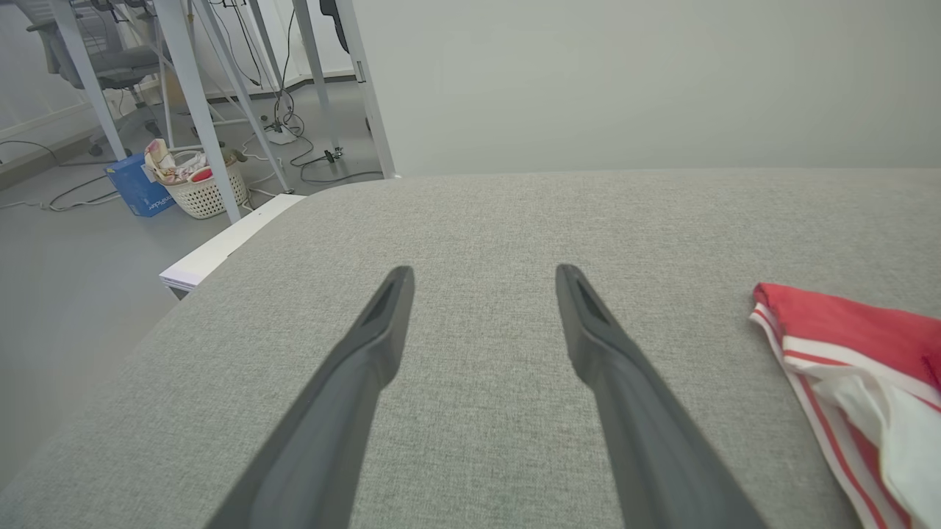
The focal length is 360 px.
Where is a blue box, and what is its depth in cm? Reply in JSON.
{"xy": [148, 199], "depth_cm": 132.5}
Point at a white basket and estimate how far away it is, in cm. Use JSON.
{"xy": [197, 197], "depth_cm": 120.9}
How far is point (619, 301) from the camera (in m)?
0.228
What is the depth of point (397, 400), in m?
0.199
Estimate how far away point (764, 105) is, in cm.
50.5
